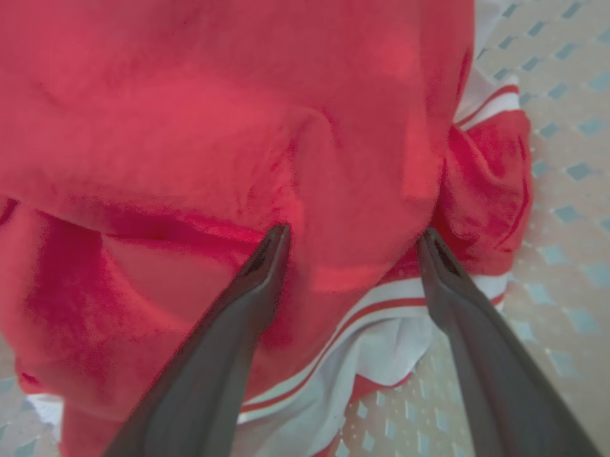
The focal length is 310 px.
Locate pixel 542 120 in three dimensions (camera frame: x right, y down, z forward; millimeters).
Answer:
(86, -39, 101)

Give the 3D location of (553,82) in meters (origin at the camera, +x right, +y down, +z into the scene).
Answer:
(0.088, -0.052, 0.097)

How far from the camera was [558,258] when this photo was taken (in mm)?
90

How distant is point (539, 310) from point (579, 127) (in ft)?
0.20

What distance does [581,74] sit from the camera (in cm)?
8.6

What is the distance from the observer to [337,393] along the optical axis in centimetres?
13.3

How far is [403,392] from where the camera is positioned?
5.64 inches

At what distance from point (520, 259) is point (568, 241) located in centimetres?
2.0

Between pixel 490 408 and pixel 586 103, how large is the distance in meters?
0.10

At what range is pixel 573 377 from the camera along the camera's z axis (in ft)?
0.26

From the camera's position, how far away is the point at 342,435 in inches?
5.71

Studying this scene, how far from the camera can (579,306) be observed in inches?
3.17

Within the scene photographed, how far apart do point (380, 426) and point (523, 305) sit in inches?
3.41

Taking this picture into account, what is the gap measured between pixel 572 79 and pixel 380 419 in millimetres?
159

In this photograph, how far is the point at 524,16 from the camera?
0.365ft

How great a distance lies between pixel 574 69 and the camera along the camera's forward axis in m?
0.09

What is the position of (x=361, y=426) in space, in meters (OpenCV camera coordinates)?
(0.027, 0.094, 0.145)
